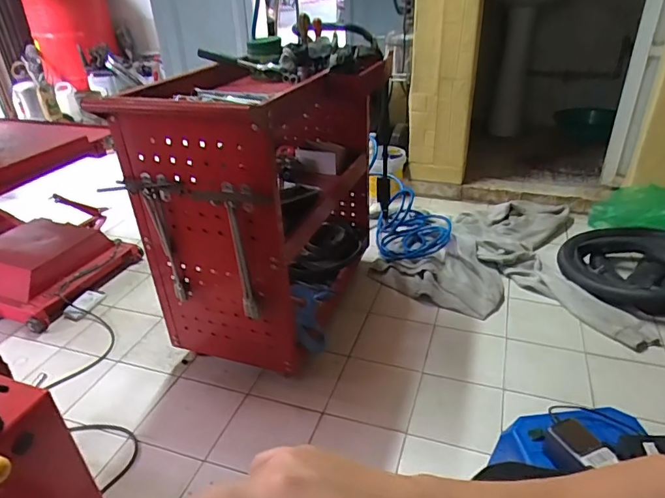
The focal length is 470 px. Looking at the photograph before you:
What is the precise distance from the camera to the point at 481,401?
116.8 cm

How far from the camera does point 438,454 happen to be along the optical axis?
1.050 meters

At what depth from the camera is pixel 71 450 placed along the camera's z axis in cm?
57.4

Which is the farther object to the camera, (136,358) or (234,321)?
(136,358)

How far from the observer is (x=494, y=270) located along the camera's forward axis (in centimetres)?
165.6

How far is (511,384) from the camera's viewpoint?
1205 millimetres

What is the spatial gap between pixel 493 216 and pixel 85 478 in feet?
5.982

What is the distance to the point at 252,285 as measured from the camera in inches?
42.03

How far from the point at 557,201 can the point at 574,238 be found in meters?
0.398

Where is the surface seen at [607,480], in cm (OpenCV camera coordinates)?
(17.2, 14.4, 29.5)

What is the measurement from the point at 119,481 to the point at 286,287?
1.796 ft

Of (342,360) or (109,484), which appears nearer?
(109,484)

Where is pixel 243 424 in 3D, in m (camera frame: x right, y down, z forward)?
(-0.213, 0.421, 1.138)

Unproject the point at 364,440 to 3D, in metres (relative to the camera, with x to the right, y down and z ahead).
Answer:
(0.074, 0.442, 1.089)

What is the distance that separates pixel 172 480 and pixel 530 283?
47.67 inches

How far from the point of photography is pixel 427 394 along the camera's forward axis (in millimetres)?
1188

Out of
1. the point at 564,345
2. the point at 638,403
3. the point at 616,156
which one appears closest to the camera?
the point at 638,403

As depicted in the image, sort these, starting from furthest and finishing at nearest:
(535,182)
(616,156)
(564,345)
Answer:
1. (535,182)
2. (616,156)
3. (564,345)

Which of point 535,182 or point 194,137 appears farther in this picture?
point 535,182

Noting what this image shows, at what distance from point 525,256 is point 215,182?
46.46 inches

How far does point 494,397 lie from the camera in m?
1.176

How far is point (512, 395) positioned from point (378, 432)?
357 millimetres

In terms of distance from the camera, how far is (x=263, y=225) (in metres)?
0.980
